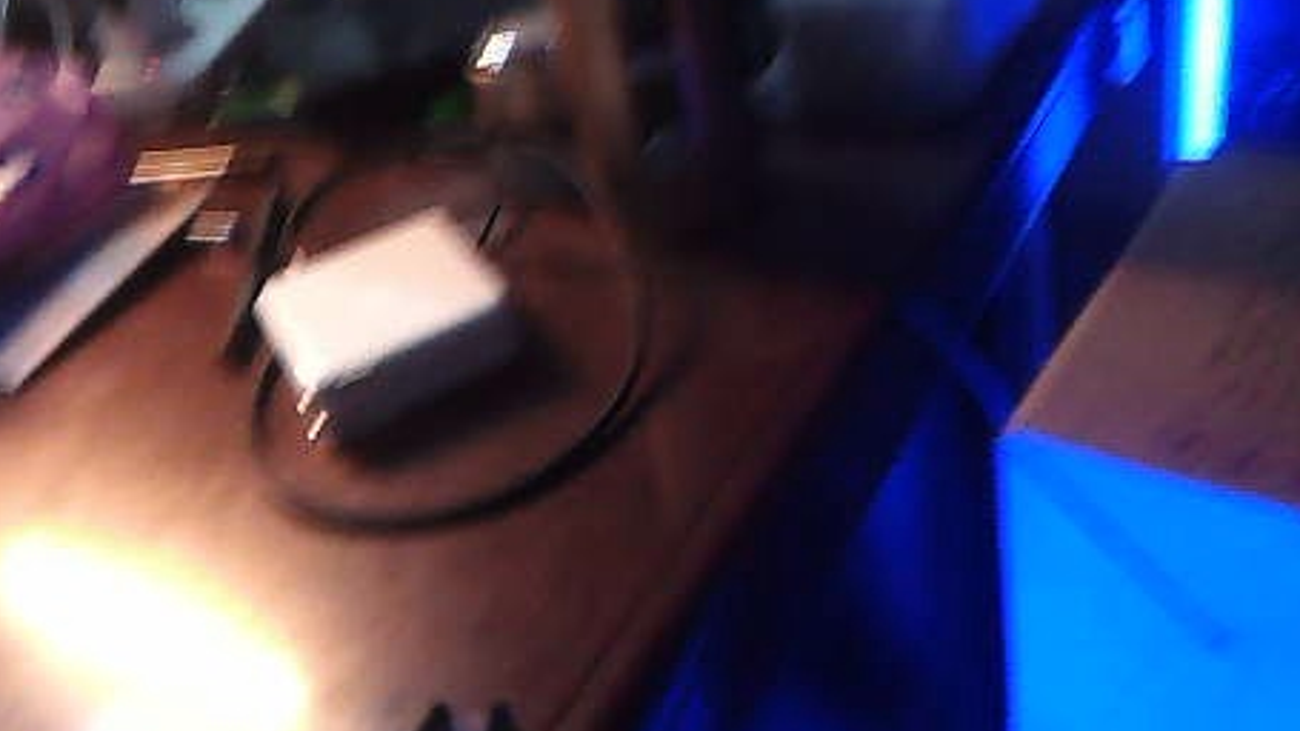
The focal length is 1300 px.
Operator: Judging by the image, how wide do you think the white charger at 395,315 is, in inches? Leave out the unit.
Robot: 3.3
